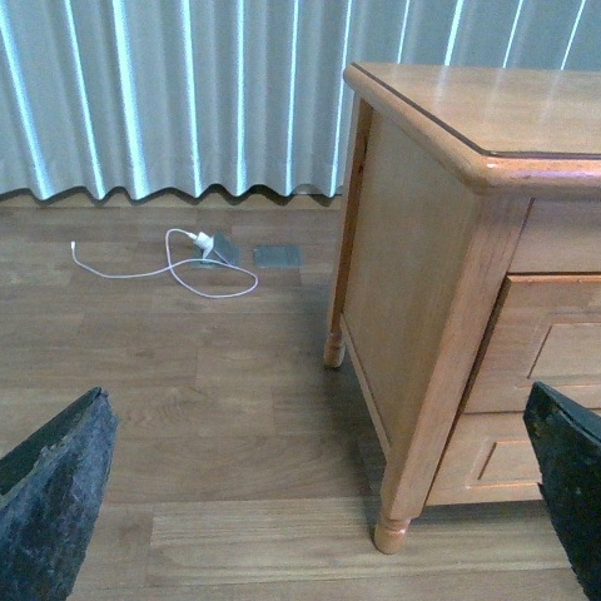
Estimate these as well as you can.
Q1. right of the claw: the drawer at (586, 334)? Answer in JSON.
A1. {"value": true}

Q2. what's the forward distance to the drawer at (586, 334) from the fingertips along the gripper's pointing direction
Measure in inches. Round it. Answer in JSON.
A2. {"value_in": 11}

